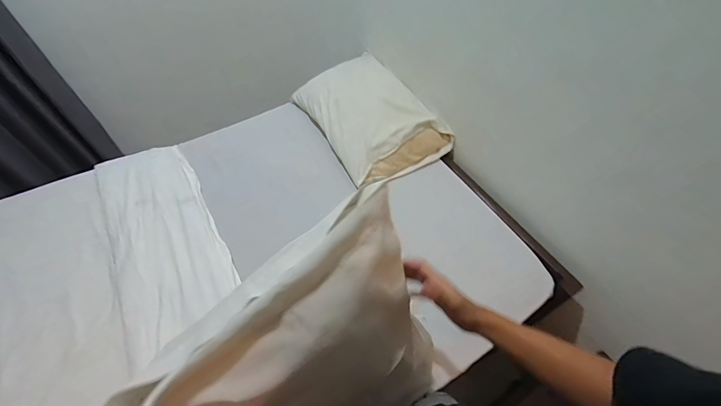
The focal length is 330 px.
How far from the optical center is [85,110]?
1.444 meters

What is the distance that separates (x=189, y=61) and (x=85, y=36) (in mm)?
373

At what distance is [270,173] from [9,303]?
0.897 m

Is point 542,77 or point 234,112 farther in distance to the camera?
point 234,112

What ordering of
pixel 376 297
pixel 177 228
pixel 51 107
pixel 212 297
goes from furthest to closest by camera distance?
pixel 51 107 → pixel 177 228 → pixel 212 297 → pixel 376 297

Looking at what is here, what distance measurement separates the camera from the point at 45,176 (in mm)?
1441

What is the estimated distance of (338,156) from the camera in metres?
1.203

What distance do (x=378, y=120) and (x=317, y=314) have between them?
0.874 meters

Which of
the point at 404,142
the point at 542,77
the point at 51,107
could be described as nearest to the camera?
the point at 542,77

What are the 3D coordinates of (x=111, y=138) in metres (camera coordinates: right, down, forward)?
(-1.177, -0.305, 1.556)

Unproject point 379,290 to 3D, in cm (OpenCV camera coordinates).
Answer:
(2.9, 13.4, 50.5)

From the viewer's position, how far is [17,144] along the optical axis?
1.365 m

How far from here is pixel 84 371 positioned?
2.674 ft

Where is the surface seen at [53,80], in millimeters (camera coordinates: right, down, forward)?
(-1231, -491, 1315)

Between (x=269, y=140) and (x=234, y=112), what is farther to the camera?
(x=234, y=112)

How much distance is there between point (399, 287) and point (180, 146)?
1140 millimetres

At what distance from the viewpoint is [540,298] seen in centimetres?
97.7

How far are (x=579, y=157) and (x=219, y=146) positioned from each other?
125.6cm

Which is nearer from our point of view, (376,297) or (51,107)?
(376,297)

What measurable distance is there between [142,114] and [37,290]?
0.864 metres

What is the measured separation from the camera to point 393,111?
3.874 feet

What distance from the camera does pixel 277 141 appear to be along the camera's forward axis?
143.5cm

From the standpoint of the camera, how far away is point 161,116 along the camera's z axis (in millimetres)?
1538
